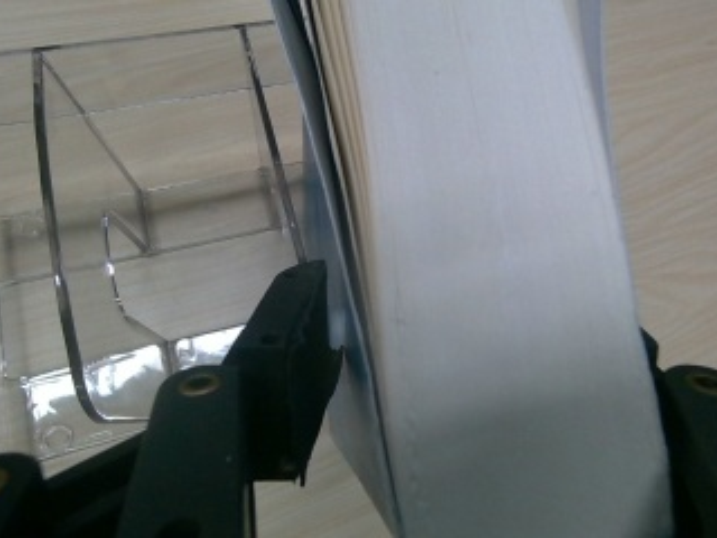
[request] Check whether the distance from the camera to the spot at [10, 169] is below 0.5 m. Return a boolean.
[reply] True
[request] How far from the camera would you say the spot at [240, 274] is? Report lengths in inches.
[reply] Roughly 11.9 in
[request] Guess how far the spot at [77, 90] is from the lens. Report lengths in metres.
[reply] Roughly 0.210 m
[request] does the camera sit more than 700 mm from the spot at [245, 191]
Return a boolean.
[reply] False
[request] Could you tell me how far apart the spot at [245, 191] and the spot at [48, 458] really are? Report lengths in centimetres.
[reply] Roughly 18.4 cm
